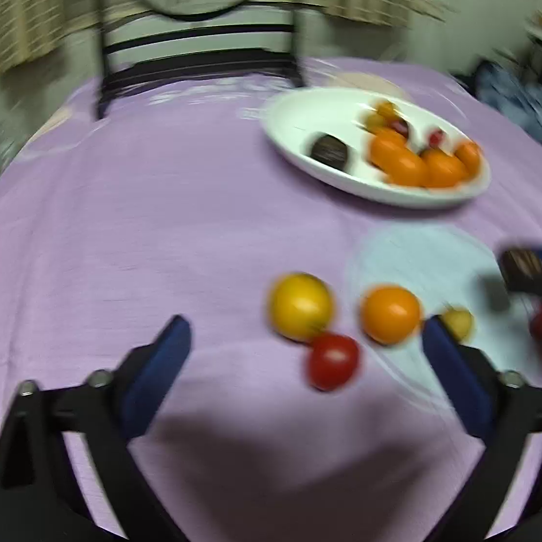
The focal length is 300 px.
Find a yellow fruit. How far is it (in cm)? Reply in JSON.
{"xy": [301, 306], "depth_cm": 14.5}
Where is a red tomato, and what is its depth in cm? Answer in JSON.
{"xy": [334, 361], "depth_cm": 13.3}
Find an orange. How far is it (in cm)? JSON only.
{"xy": [391, 314], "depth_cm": 15.1}
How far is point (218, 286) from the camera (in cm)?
18.2
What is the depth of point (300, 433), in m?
0.125
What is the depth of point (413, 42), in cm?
105.1
